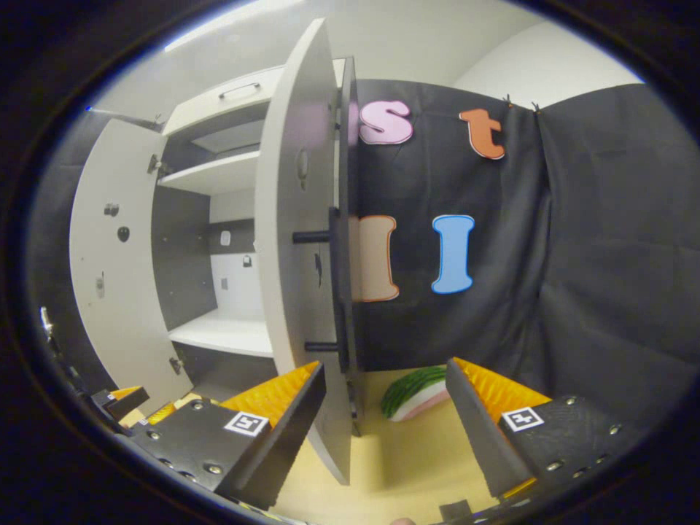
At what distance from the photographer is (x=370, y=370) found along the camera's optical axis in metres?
0.733

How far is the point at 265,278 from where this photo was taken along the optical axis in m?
0.139

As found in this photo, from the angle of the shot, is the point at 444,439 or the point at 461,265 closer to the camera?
the point at 444,439

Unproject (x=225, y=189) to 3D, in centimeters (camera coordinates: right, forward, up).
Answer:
(-40.5, 63.5, 26.0)

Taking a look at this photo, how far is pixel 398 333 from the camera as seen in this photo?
2.316ft

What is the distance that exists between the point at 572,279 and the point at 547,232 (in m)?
0.209

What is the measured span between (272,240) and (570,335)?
884mm

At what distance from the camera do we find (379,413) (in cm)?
53.2

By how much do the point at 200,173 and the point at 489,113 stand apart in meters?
0.971

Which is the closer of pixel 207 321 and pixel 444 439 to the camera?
pixel 444 439

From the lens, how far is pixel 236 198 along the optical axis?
0.668 m

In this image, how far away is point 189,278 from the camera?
1.888 ft

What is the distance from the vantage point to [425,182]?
0.652 m

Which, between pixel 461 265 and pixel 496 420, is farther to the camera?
pixel 461 265

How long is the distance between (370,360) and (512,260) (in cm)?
61.4

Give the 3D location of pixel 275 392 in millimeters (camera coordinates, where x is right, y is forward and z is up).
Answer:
(-42, 101, -77)

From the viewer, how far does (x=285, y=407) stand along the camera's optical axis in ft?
0.288

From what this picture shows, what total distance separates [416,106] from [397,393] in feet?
3.388

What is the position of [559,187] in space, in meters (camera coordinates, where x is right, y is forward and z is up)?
(0.689, 0.502, 0.300)

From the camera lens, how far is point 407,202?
666 mm

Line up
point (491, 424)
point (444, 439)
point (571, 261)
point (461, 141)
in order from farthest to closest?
point (461, 141) → point (571, 261) → point (444, 439) → point (491, 424)

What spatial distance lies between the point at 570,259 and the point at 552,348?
372 millimetres

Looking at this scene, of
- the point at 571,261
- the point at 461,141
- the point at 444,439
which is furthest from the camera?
the point at 461,141
